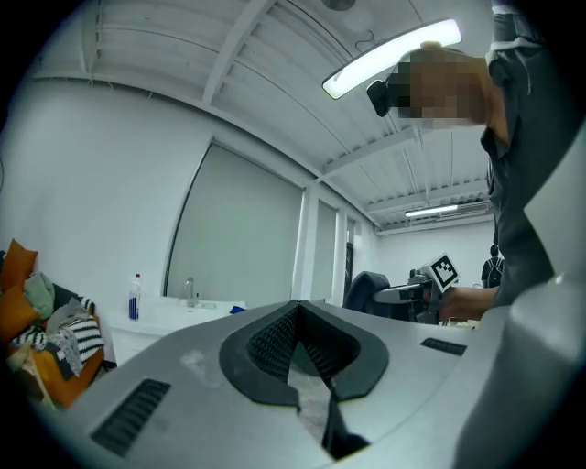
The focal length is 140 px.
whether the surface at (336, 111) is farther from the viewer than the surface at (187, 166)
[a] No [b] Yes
[b]
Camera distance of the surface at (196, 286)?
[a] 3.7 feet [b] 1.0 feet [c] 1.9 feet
[a]
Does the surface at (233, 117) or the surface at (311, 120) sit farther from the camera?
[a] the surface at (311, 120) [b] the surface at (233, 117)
[a]
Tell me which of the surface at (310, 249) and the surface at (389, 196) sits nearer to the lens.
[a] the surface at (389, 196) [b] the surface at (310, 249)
[b]
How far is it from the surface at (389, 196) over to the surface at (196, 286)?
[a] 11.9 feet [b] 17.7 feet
[a]
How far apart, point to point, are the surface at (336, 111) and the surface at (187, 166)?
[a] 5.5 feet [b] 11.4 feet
[a]
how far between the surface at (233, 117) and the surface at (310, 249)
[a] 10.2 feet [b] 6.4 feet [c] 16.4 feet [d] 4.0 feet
[b]
